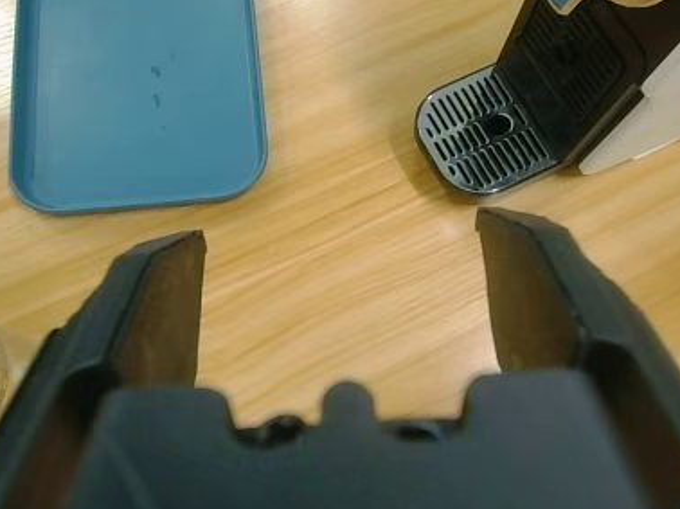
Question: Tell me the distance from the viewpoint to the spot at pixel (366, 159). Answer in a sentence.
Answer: Along the camera's viewing axis, the spot at pixel (366, 159) is 36.9 centimeters out.

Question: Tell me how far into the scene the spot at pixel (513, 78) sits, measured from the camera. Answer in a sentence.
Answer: In this image, the depth of the spot at pixel (513, 78) is roughly 35.5 centimeters.

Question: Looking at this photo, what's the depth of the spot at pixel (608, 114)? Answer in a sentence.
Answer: The spot at pixel (608, 114) sits 29.3 centimeters from the camera.

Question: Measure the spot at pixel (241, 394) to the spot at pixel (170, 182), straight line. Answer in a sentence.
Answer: The real-world distance between the spot at pixel (241, 394) and the spot at pixel (170, 182) is approximately 14.9 centimeters.

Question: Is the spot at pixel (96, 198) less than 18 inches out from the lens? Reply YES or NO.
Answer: YES

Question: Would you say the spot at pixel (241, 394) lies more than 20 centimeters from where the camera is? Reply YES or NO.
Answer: YES

